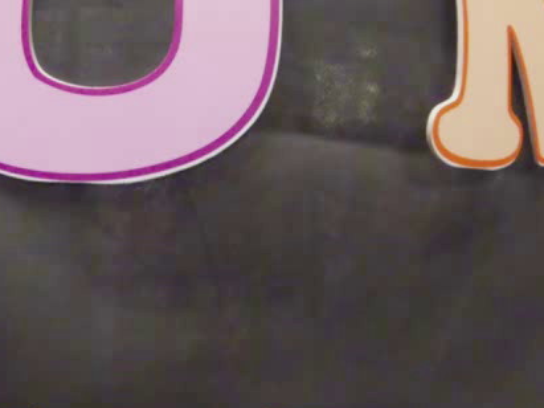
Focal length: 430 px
### If I'm looking through this camera, how far away is the spot at (226, 260)?
31.0 centimetres.

### How far into the scene is the spot at (432, 236), counting from the camera?
34.1 centimetres.

### If you measured from the camera, would the spot at (377, 398) or the spot at (364, 228) be closer?
The spot at (364, 228).

### From the camera, how far is the spot at (477, 224)?
34.9 centimetres.

### Please give distance of the spot at (432, 236) from the spot at (364, 228).
6.4 centimetres.

### Camera-to-spot at (246, 258) range?
31.3 centimetres.

### How far away from the viewer does the spot at (180, 149) sit?
27.9 centimetres.

### Q: distance between the spot at (477, 224) and the spot at (246, 258)?
20.4 centimetres.

